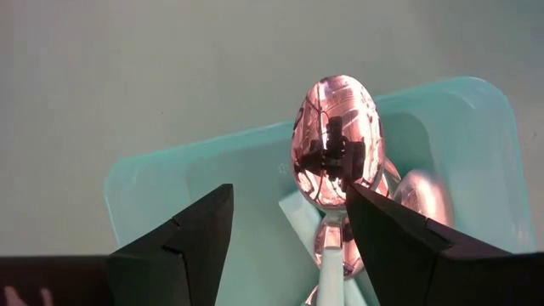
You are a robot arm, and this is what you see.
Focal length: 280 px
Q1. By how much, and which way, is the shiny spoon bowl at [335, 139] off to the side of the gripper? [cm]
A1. 1.6 cm right.

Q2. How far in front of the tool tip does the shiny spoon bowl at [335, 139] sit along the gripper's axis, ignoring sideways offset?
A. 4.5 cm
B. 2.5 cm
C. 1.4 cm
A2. C

